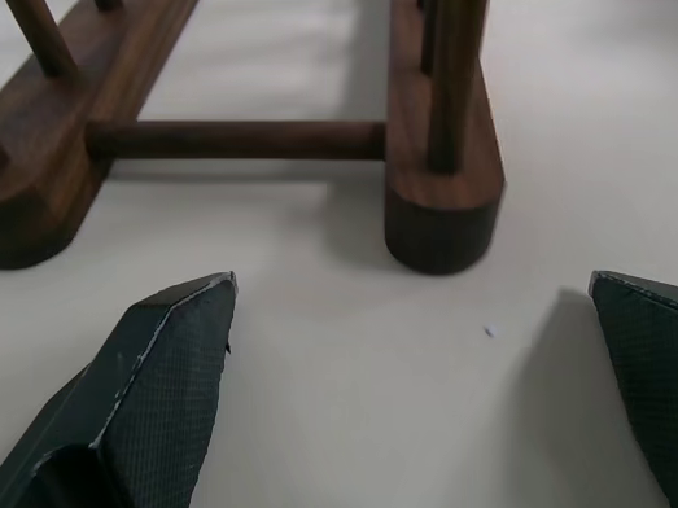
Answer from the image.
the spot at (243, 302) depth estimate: 109 mm.
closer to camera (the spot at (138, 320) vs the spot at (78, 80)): The spot at (138, 320).
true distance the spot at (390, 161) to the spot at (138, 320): 57 mm.
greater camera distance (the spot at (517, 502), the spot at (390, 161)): The spot at (390, 161).
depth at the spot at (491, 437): 90 mm.
